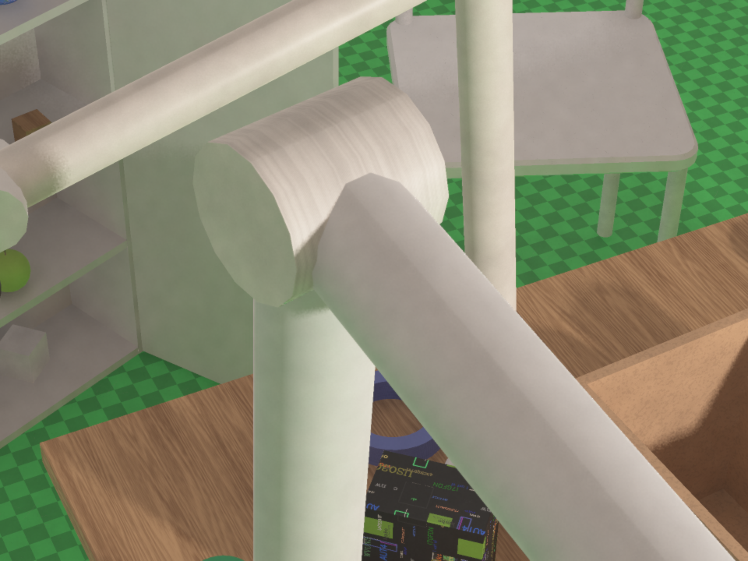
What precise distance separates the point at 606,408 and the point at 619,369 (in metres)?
0.047

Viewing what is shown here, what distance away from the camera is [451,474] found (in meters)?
1.321

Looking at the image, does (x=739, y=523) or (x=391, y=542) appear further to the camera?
(x=739, y=523)

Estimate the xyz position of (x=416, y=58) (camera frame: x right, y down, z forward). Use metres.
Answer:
(0.067, -0.351, 2.651)

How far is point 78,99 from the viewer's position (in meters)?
2.527

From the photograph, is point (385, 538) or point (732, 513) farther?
point (732, 513)

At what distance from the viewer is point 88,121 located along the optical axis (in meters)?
1.084

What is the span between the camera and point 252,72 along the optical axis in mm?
1109

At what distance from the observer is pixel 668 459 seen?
4.824 ft

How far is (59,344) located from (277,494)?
6.008ft

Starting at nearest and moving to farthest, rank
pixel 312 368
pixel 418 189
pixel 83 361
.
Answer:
pixel 418 189
pixel 312 368
pixel 83 361

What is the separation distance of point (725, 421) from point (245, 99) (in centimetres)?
105.1

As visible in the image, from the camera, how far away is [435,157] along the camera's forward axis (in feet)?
2.871

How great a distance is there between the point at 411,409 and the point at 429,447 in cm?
75.9

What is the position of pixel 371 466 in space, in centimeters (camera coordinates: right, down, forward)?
(-0.3, 17.4, 156.9)

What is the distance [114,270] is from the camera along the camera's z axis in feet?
8.890

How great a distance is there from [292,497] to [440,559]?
0.324 metres

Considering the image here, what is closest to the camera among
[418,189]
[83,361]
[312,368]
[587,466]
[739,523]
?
[587,466]

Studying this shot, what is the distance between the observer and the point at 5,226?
107.0 cm

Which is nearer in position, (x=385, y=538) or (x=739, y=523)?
(x=385, y=538)

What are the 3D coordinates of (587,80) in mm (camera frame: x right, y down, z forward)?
(333, -312, 2610)

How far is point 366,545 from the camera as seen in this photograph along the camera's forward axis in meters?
1.322

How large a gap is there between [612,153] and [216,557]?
129.4 cm
